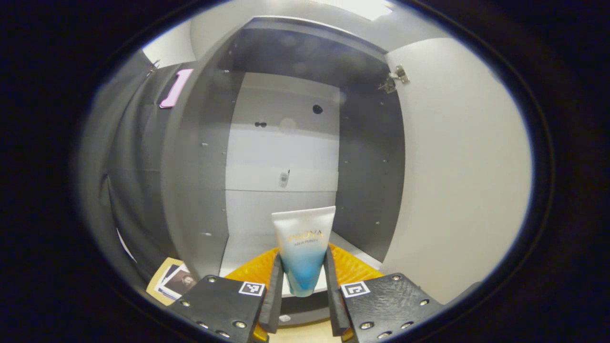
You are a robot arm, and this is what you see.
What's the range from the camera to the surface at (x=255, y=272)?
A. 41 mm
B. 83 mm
B. 83 mm
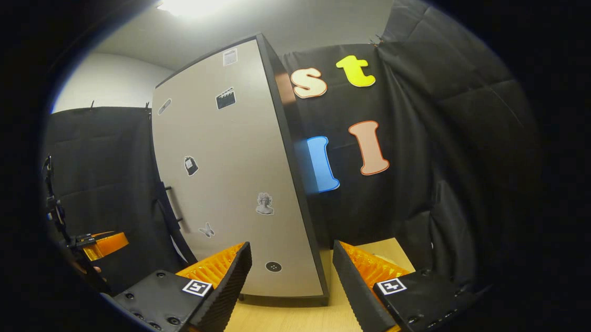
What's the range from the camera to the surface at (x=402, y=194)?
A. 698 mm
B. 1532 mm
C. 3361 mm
A. 698 mm
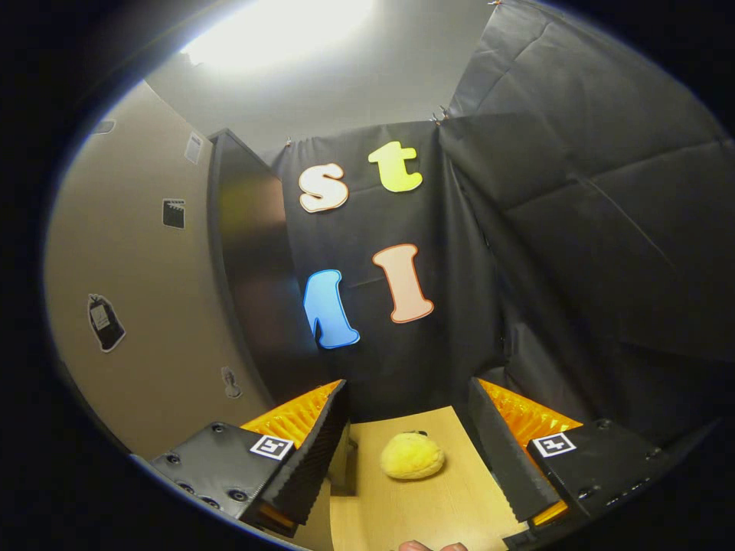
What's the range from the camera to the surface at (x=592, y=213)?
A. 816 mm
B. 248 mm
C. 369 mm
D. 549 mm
B. 248 mm
